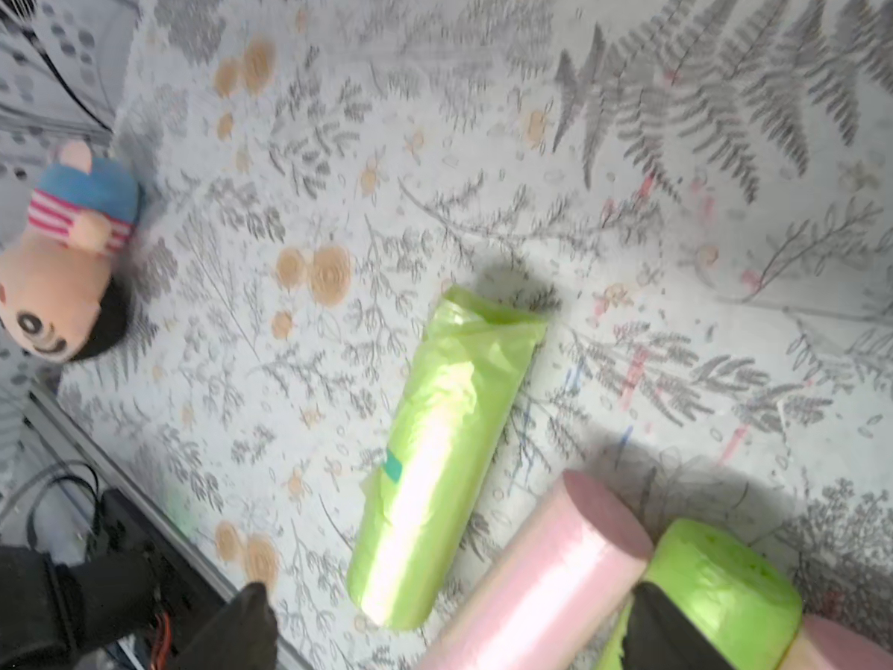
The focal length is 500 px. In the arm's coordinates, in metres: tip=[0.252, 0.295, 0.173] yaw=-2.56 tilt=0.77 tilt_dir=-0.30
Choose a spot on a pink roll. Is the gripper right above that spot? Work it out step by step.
Pink roll: at (521, 611)
Going straight down, the gripper lands at: (635, 475)
Gap right in the image ≈ -0.039 m
Gap up in the image ≈ -0.051 m
Image right, in the arm's axes = (cos(yaw), sin(yaw)) = (cos(-2.56), sin(-2.56)) = (-0.836, -0.549)
Image up, in the arm's axes = (-sin(yaw), cos(yaw)) = (0.549, -0.836)
Move = gap right · image right + gap up · image up = -0.039 · (-0.836, -0.549) + (-0.051) · (0.549, -0.836) = (0.005, 0.064) m
Goal = tip + move = (0.252, 0.295) + (0.005, 0.064) = (0.257, 0.359) m
Distance to move = √(0.005² + 0.064²) = 0.064 m
Lined up (within 0.02 m)? 0.064 ≥ 0.02, so no
